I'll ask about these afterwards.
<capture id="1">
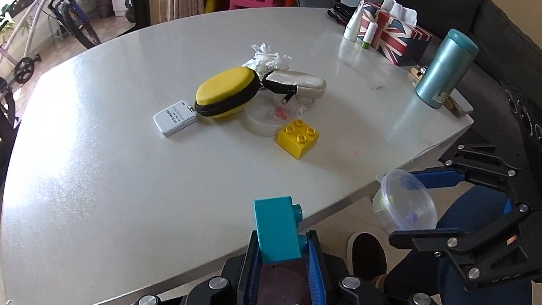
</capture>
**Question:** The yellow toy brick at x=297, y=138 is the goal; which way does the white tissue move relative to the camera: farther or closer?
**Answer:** closer

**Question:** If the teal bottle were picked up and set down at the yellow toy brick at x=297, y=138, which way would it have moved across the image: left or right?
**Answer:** left

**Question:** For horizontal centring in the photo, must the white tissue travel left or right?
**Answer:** left

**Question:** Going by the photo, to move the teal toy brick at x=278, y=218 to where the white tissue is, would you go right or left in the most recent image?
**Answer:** right

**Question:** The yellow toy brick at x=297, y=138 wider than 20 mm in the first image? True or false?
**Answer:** true

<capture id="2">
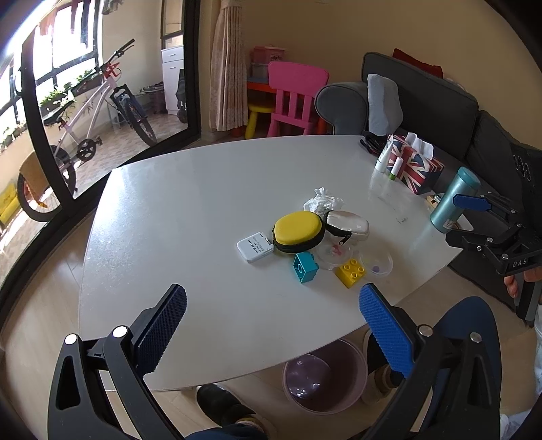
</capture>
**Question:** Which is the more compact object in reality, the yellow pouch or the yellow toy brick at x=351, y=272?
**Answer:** yellow toy brick

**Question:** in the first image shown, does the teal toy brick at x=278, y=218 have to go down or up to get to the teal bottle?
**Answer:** up

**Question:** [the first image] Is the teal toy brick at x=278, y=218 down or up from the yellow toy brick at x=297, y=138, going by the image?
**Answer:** down

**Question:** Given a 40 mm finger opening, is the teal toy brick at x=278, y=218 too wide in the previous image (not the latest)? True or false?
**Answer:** false

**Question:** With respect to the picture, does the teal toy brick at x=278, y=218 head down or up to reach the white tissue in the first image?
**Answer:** up

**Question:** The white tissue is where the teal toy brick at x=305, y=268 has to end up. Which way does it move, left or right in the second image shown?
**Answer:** right

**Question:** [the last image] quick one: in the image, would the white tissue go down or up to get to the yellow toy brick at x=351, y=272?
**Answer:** down

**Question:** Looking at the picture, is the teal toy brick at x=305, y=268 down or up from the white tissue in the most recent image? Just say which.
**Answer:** down

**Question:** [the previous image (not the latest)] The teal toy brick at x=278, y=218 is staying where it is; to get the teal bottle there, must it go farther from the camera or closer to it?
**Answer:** closer

